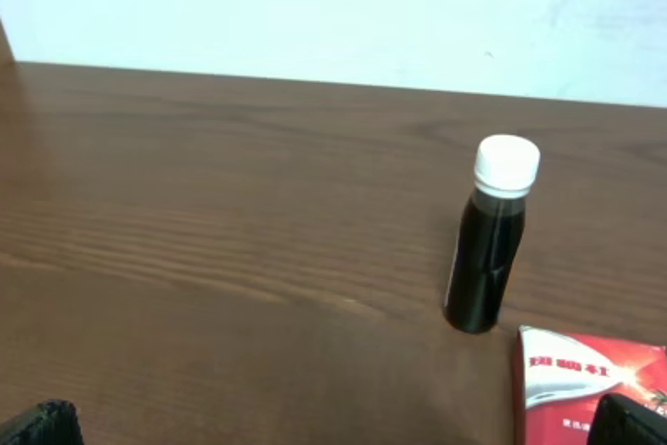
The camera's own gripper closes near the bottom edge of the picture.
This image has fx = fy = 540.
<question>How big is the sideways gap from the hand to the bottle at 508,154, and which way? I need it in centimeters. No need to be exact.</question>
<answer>9 centimeters right</answer>
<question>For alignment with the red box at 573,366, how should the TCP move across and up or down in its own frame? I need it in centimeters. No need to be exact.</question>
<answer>12 centimeters right, 10 centimeters down</answer>
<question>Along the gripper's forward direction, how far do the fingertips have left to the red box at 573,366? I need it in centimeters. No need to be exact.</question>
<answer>~13 centimeters</answer>
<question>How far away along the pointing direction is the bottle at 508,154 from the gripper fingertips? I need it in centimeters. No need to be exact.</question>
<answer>~17 centimeters</answer>
